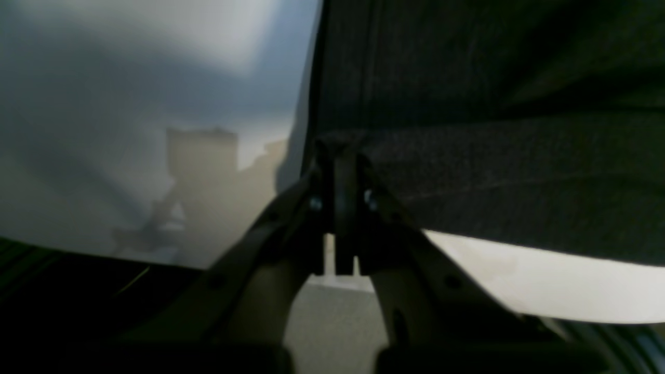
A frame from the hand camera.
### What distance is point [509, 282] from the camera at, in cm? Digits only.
21.9

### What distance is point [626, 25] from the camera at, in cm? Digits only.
14.9

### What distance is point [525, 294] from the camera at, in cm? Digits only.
22.2

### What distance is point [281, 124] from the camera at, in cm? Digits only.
18.2

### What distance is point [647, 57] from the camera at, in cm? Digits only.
14.4

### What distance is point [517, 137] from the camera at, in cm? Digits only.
16.5

